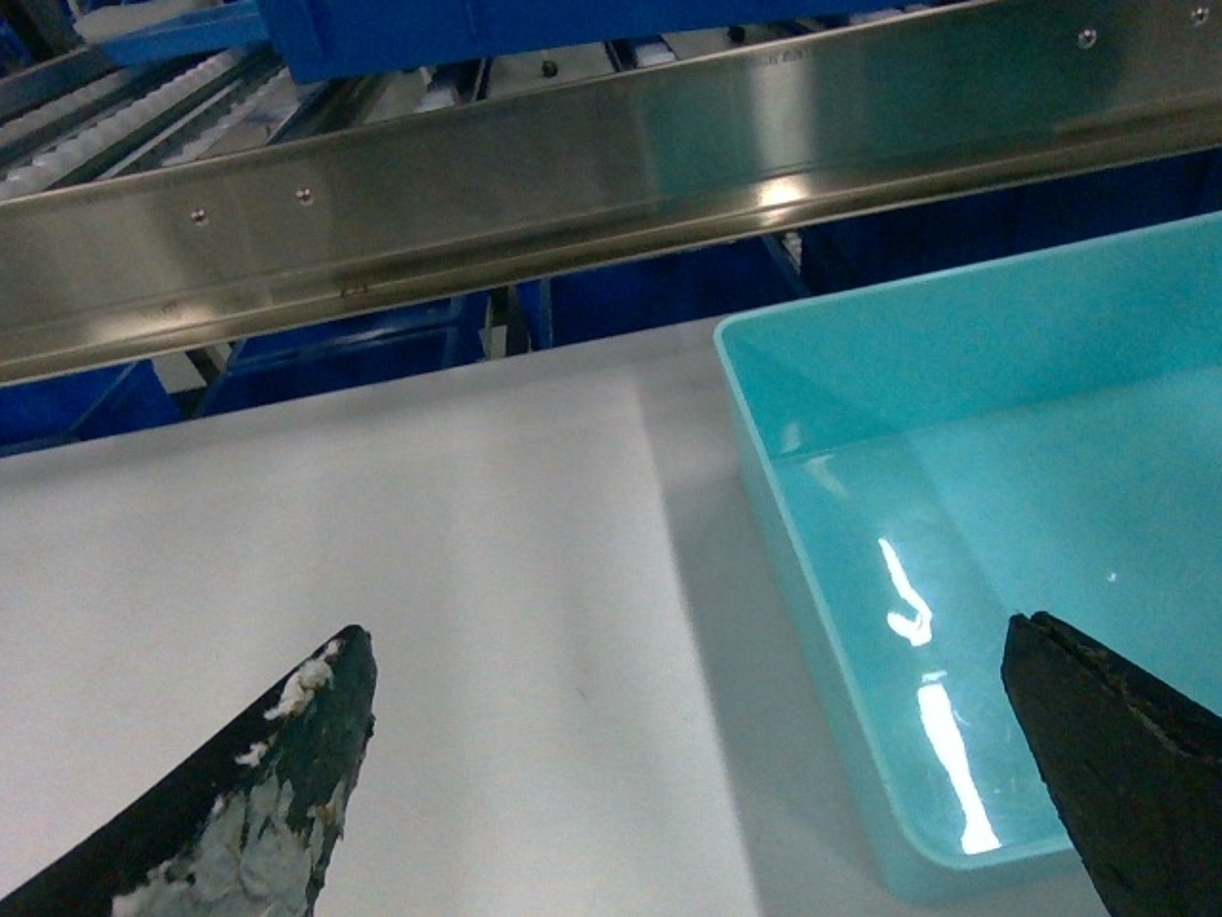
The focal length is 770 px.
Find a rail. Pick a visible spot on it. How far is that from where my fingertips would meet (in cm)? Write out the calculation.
Where the fingertips would meet: pixel (694, 646), depth ≈ 10.0 cm
Rail: pixel (575, 191), depth ≈ 42.3 cm
Ahead = object depth - fingertip depth = 42.3 - 10.0 = 32.3 cm
Right of the fingertips ≈ -3.7 cm
Down from the fingertips ≈ -17.7 cm
Total distance = √(ahead² + right² + down²) = √(32.3² + (-3.7)² + (-17.7)²) = 37.0 cm
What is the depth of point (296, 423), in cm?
53.6
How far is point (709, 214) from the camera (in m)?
0.440
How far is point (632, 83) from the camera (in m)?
0.389
